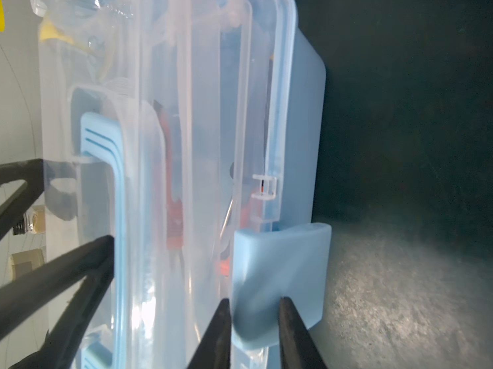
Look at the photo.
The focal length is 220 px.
[INFO] the side latch at (284, 263) camera distance: 0.095 meters
[INFO] L/R of the side latch at (284, 263) w.r.t. gripper: right
[INFO] the side latch at (284, 263) vertical offset from gripper line, gripper frame: up: 0.019 meters
